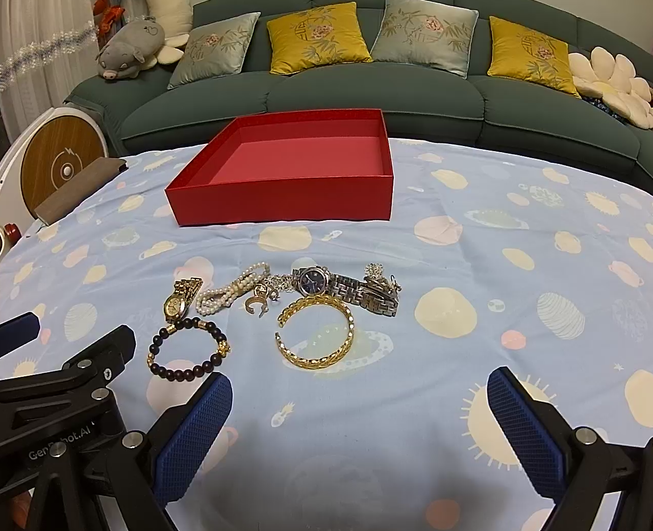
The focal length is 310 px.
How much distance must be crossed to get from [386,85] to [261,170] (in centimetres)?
69.3

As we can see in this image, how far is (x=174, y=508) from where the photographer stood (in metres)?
0.128

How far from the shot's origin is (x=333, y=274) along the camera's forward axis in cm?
25.1

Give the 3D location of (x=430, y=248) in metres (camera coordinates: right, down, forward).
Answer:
(0.093, -0.015, 0.271)

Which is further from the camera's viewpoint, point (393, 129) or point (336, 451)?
point (393, 129)

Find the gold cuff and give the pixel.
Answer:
(315, 331)

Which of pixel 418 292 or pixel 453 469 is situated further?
pixel 418 292

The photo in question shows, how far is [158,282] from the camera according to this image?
0.270 meters

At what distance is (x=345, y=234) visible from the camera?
292 millimetres

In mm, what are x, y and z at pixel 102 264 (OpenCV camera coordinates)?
(-264, -5, 299)

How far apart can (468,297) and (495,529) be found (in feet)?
0.560

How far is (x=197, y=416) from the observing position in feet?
0.272

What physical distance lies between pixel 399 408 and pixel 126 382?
0.200 m

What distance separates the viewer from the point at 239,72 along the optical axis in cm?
115.5

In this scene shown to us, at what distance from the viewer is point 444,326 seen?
210 millimetres

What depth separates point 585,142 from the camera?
72.3 centimetres

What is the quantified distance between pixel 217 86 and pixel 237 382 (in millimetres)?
1190

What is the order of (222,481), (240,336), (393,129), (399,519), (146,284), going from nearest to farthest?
(399,519) < (222,481) < (240,336) < (146,284) < (393,129)
